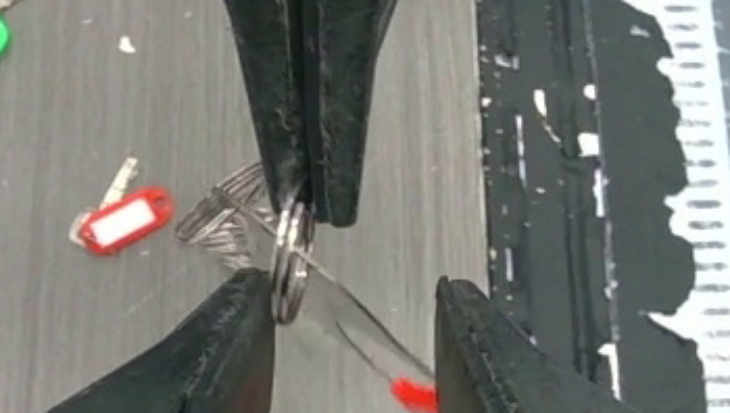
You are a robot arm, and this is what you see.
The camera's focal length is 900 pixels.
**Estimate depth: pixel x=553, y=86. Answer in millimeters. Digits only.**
478

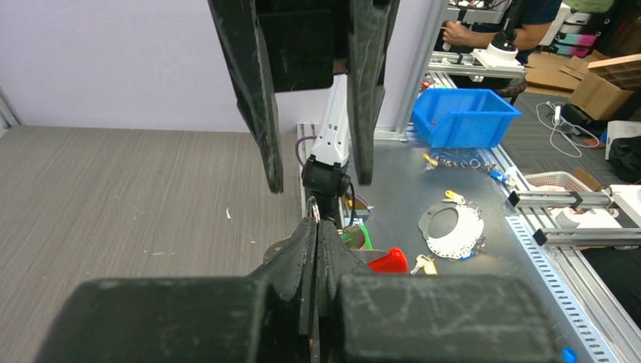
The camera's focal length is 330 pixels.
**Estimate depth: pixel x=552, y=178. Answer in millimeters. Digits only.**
1655

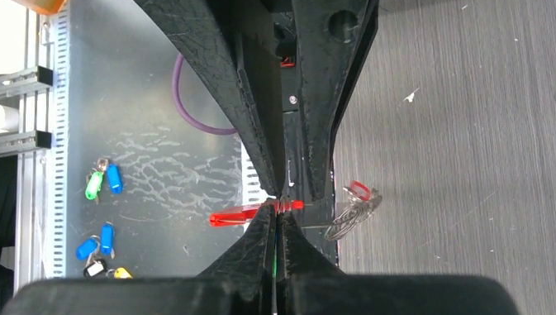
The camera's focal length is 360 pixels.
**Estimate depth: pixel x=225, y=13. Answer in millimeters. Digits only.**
99

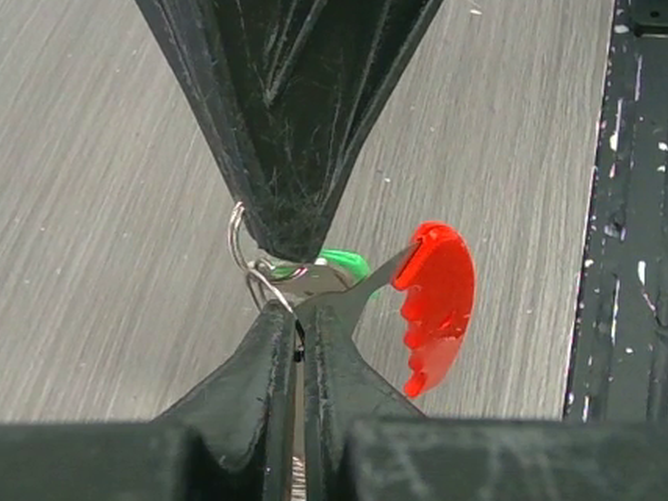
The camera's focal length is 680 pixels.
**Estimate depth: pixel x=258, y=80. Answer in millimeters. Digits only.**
129

